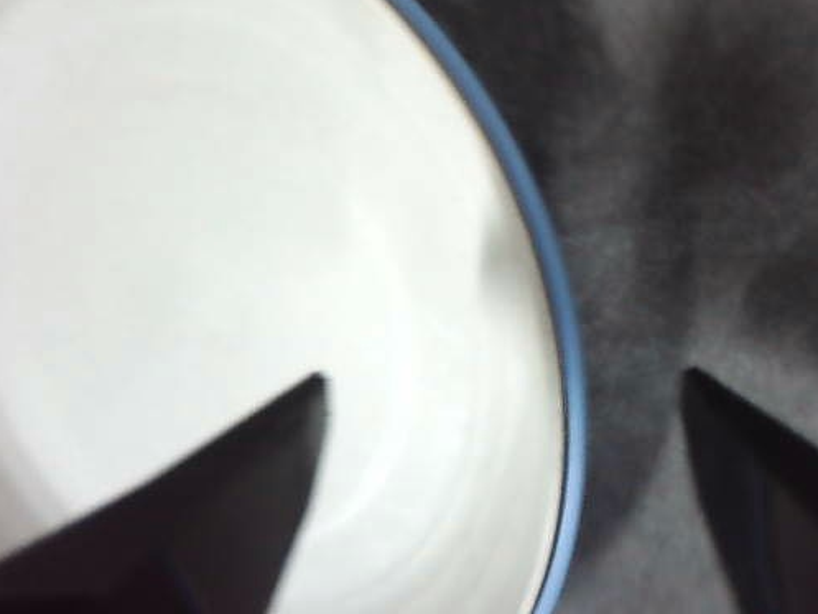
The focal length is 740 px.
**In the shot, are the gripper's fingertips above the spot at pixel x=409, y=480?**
yes

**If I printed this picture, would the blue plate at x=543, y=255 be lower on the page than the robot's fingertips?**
no

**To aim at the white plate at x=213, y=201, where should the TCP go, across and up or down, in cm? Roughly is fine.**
left: 7 cm; up: 1 cm

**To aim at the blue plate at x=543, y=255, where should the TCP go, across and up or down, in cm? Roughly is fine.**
right: 1 cm; up: 2 cm

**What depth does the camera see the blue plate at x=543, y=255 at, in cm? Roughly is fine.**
13 cm

